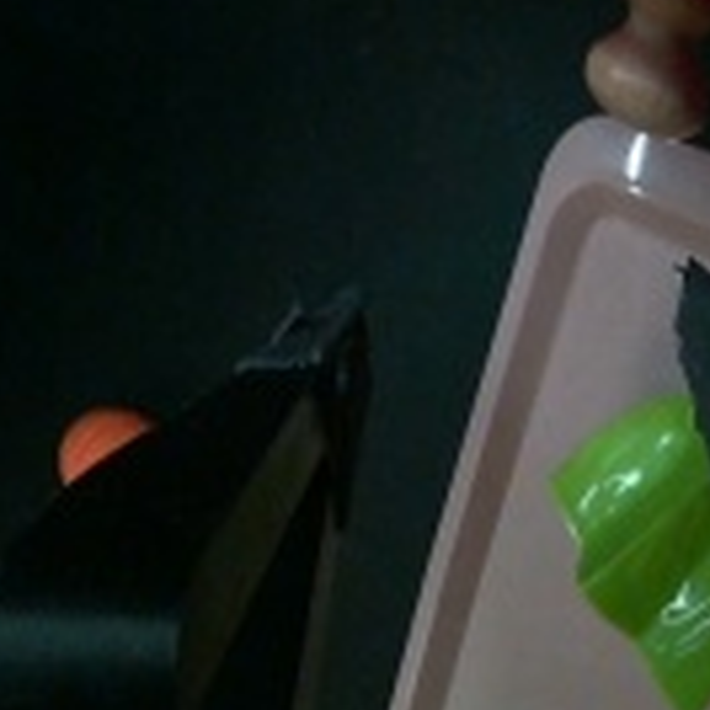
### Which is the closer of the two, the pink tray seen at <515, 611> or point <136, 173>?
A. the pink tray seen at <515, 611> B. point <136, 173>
A. the pink tray seen at <515, 611>

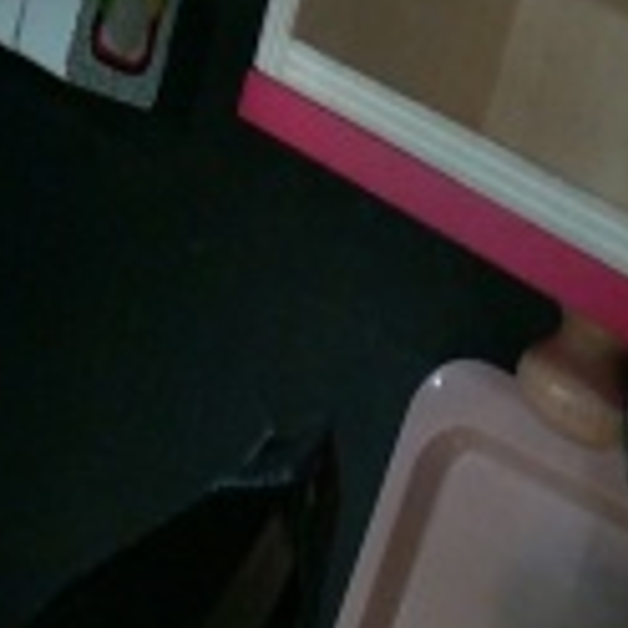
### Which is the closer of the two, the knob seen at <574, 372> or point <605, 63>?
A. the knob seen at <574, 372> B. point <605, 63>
A. the knob seen at <574, 372>

